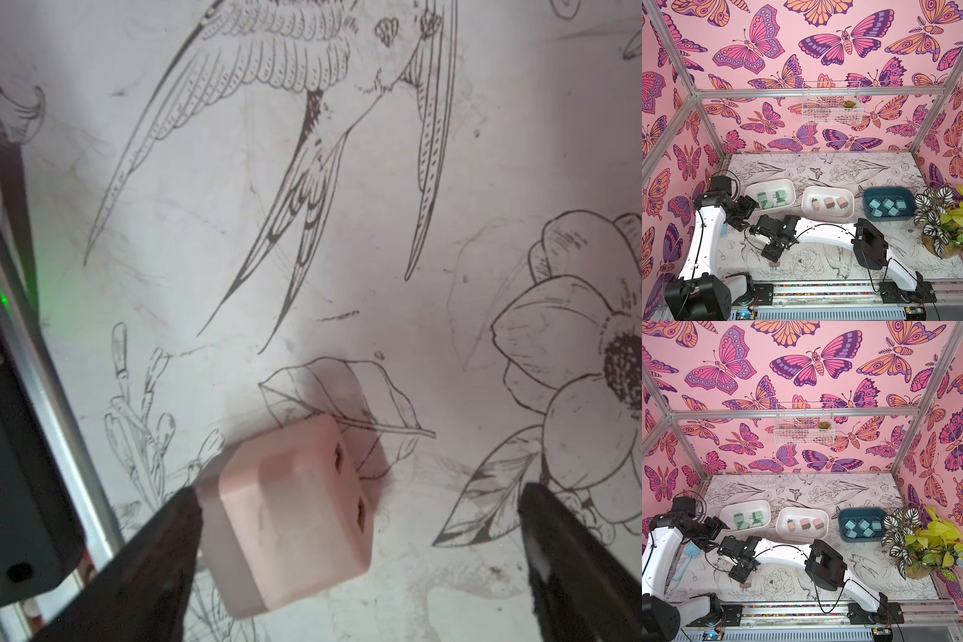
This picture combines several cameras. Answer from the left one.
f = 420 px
the loose pink plug near (291, 528) forward offset from the fingertips along the approach axis (centimetres):
1
the loose pink plug near (291, 528) horizontal side vs hand:
left
